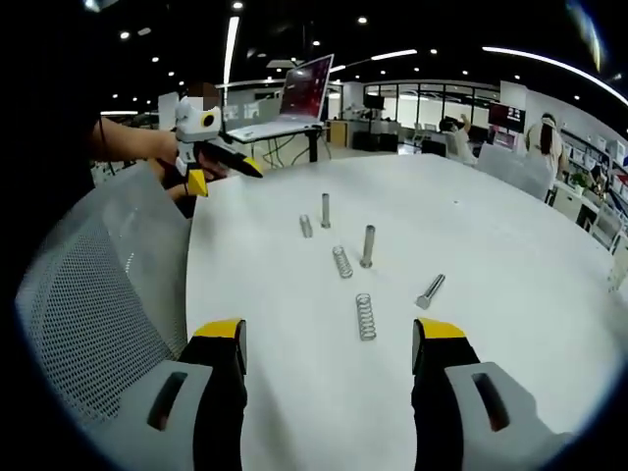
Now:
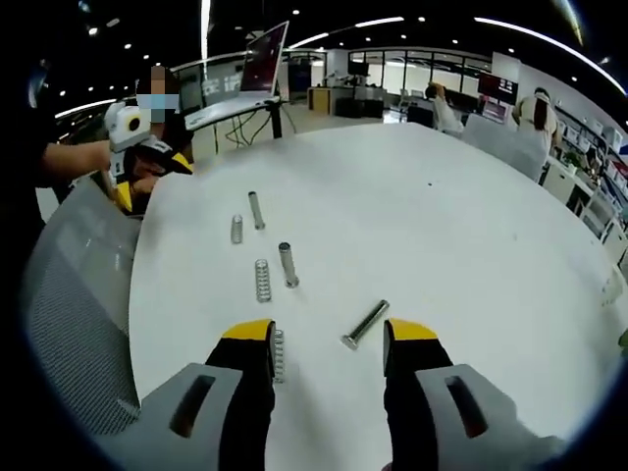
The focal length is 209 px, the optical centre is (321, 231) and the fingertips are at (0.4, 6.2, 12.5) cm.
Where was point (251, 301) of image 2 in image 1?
[333, 278]
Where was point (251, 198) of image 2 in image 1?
[324, 199]
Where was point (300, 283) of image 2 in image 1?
[373, 264]
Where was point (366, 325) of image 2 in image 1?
[433, 290]
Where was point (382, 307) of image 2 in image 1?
[440, 279]
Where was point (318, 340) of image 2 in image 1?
[398, 303]
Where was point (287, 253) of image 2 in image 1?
[371, 234]
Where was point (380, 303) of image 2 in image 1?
[439, 276]
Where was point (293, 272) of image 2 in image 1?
[370, 255]
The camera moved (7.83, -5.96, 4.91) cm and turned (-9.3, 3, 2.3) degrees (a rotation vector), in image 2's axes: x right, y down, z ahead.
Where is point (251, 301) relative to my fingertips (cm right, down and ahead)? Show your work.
In image 1: (333, 278)
Lens distortion: too large to triangulate
Depth ≈ 20.6 cm
Right of the camera ≈ -7.5 cm
Down from the camera ≈ 7.5 cm
From the fingertips = (right, down, depth) − fingertips = (-7.5, 7.5, 20.6) − (0.4, 6.2, 12.5) = (-7.9, 1.3, 8.1) cm
Between the fingers? no
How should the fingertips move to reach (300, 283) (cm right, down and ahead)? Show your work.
In image 1: (373, 264)
Lens distortion: small
Without the rotation = (373, 264) rotated by (9.3, -3, -2.3) degrees = (362, 228)
Disparity in x = 362 − 300 = 62 px
Pixels from centre = 362 − 321 = 41 px
Depth = (focal length × move right − pixels from centre × move ahead) / disparity = (209 × 7.83 − 41 × 4.91) / 62 = (1636.47 − 201.31) / 62 = 1435.16 / 62 = 23.1 cm
Right of the camera = (x − centre x) × depth / focal length = (300 − 321) × 23.1 / 209 = -2.3 cm
Down from the camera = (y − centre y) × depth / focal length = (283 − 231) × 23.1 / 209 = 5.7 cm
From the fingertips = (right, down, depth) − fingertips = (-2.3, 5.7, 23.1) − (0.4, 6.2, 12.5) = (-2.7, -0.5, 10.6) cm
Between the fingers? no
